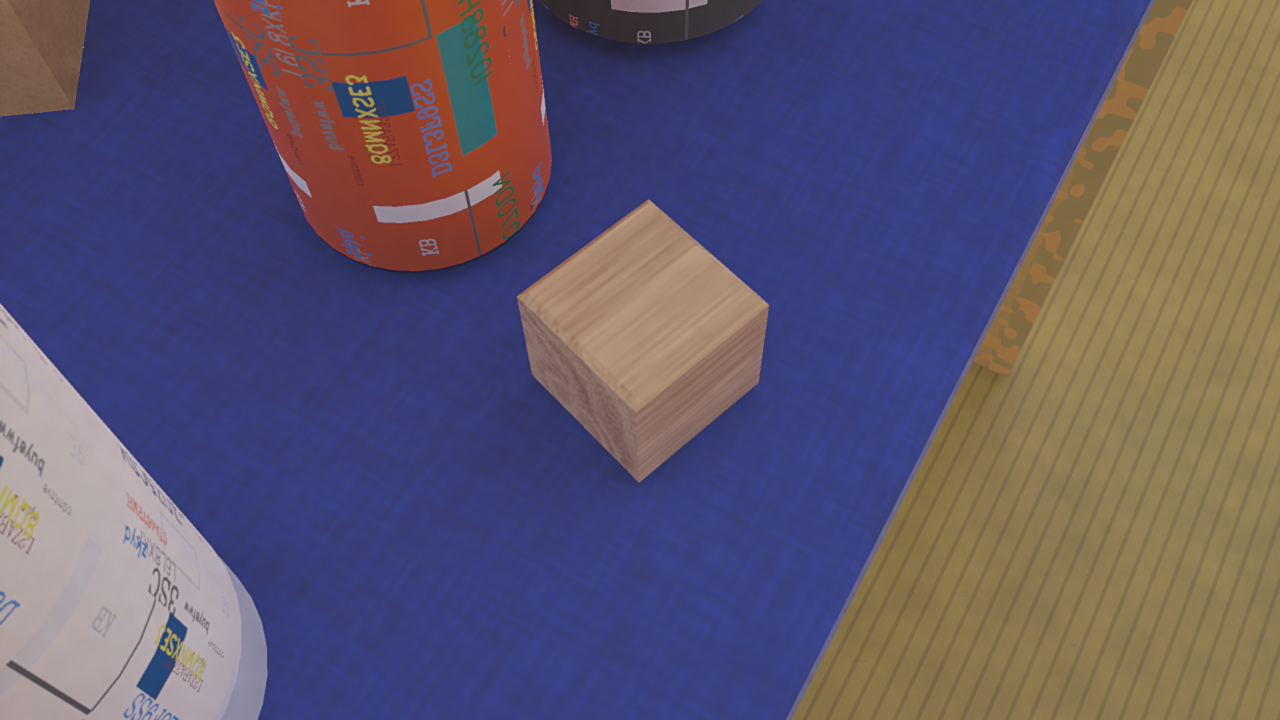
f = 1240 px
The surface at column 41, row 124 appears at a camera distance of 10.7 inches.
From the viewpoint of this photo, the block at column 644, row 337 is 8.2 inches away.
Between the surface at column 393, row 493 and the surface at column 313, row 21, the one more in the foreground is the surface at column 313, row 21.
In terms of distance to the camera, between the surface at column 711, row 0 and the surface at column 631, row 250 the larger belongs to the surface at column 711, row 0.
